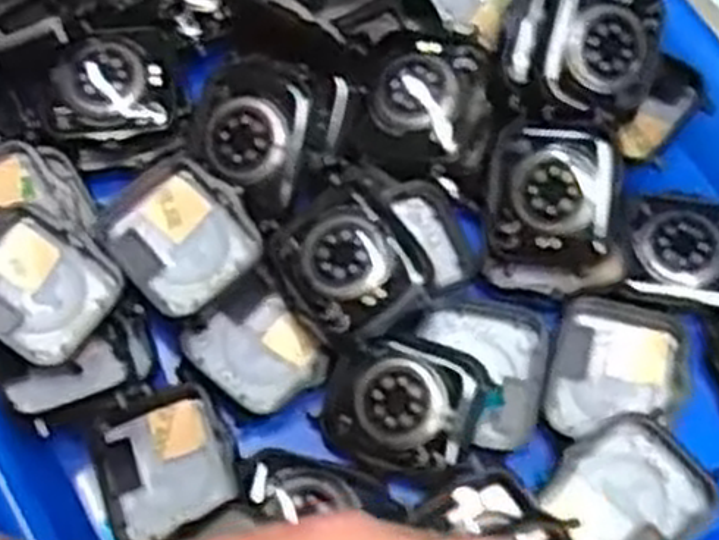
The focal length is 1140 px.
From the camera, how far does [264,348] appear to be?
0.336 m

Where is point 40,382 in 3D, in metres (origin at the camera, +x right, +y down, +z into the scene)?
(-0.088, 0.031, 0.312)

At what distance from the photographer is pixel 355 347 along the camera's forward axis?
1.034 feet

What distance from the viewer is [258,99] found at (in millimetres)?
334

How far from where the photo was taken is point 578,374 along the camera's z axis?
0.332 meters

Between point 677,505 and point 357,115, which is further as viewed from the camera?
point 357,115

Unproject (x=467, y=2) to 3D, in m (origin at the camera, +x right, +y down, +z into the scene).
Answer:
(0.034, -0.084, 0.366)

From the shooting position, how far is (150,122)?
0.345 metres

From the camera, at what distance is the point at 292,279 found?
1.063 feet

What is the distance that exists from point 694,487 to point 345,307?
0.106 m

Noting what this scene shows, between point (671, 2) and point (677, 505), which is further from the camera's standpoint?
point (671, 2)

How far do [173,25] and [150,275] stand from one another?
8.1 centimetres

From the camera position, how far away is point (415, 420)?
1.021 ft

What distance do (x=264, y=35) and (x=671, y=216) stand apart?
0.134m

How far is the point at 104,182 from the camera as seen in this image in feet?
1.152

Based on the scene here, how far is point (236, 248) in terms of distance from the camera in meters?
0.329

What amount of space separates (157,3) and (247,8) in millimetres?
28

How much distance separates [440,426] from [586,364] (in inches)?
2.00

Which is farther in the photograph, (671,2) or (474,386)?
(671,2)

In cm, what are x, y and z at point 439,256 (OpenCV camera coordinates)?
(2.3, -0.4, 33.7)

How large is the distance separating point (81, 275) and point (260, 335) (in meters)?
0.055
